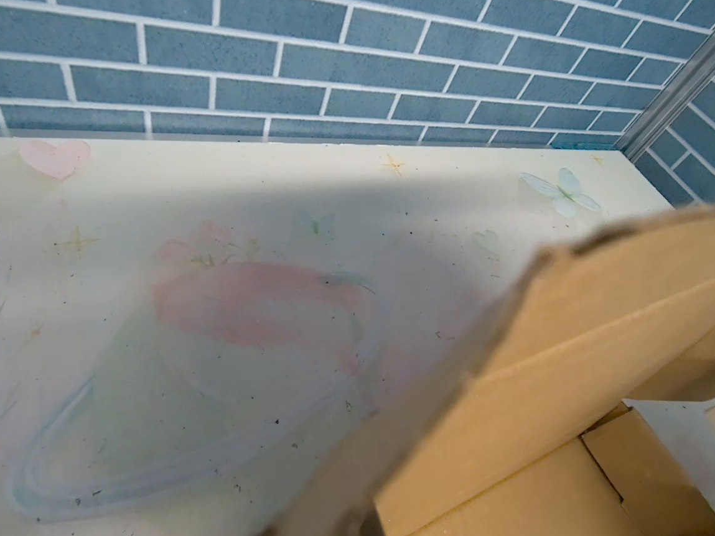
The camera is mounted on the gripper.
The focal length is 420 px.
[request] Which has more distance from the camera: the point at x=500, y=46 or the point at x=349, y=309?
[A] the point at x=500, y=46 [B] the point at x=349, y=309
[reply] [A]
[request] Which has more distance from the camera: the point at x=317, y=291 or the point at x=628, y=120?
[A] the point at x=628, y=120 [B] the point at x=317, y=291
[reply] [A]
[request] Which has more distance from the camera: the point at x=698, y=4 or the point at x=464, y=238?
[A] the point at x=464, y=238 [B] the point at x=698, y=4
[reply] [B]
